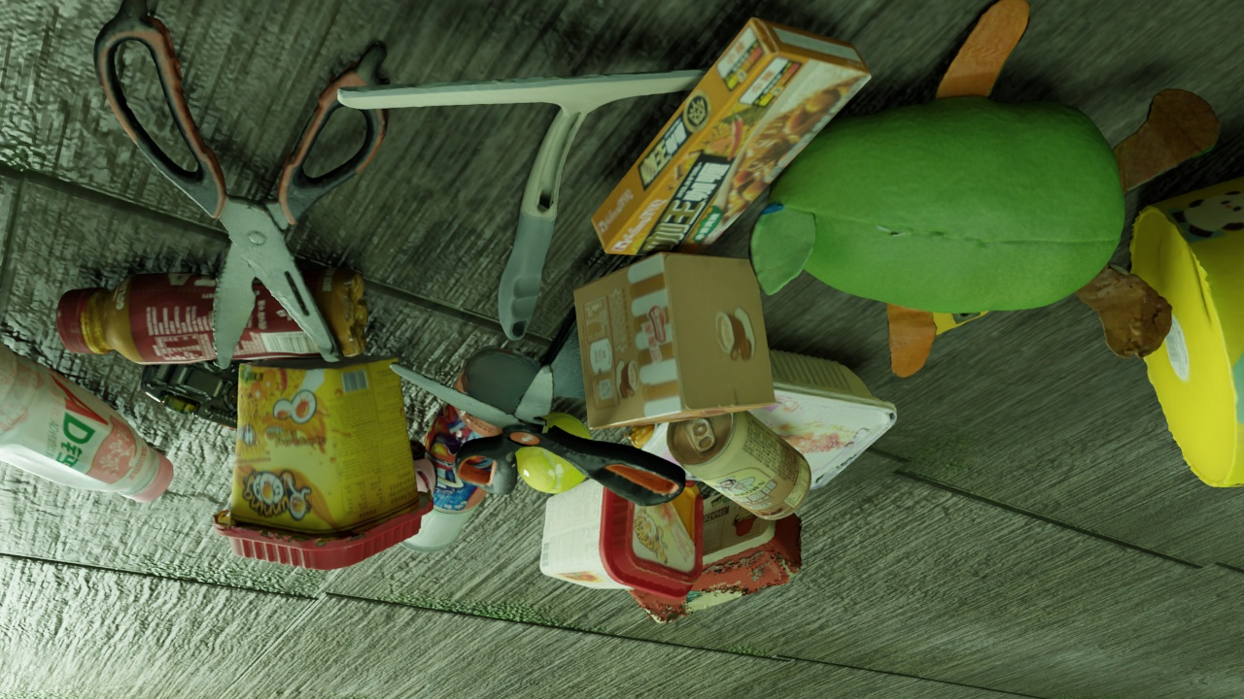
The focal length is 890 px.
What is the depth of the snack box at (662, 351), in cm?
55.4
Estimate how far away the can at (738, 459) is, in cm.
63.6
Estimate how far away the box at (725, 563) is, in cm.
86.2
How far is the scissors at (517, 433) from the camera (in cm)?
56.3
